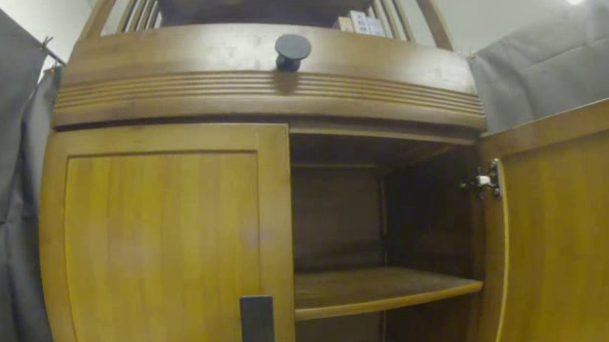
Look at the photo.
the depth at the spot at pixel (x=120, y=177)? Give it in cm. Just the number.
27.5
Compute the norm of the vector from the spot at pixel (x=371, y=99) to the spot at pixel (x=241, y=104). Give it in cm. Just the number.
14.4
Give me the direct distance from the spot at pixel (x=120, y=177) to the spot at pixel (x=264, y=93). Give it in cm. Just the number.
18.0
